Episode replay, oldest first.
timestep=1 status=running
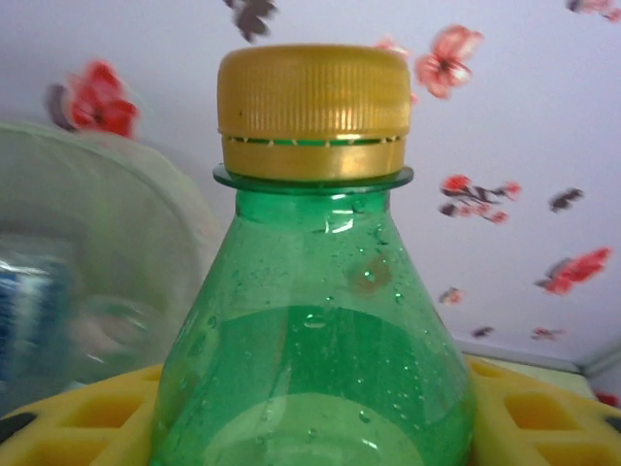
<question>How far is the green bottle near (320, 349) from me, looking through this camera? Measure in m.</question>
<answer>0.059 metres</answer>
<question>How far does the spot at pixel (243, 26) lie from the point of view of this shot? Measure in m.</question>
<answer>0.347 metres</answer>
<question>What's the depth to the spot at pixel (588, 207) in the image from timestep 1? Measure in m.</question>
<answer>0.526 metres</answer>
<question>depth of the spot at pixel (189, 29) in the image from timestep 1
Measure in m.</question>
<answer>0.346 metres</answer>
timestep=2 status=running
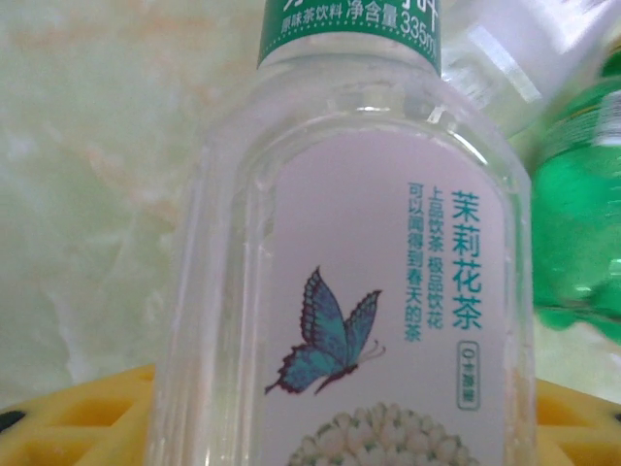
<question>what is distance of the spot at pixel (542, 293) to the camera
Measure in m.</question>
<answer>0.158 metres</answer>
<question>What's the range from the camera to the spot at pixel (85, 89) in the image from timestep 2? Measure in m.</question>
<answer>0.147 metres</answer>
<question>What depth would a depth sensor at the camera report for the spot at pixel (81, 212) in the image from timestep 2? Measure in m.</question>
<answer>0.140 metres</answer>
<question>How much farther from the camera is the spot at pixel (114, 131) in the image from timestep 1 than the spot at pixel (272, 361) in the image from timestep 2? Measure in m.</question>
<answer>0.361 metres</answer>
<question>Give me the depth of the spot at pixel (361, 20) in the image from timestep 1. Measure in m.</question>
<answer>0.350 metres</answer>
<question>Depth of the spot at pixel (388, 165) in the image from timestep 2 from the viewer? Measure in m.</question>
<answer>0.054 metres</answer>
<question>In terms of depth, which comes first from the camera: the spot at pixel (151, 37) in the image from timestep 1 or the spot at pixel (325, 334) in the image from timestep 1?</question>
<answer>The spot at pixel (325, 334) in the image from timestep 1</answer>
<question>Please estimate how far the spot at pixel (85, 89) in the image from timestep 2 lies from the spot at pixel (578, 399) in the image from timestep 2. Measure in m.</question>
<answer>0.180 metres</answer>
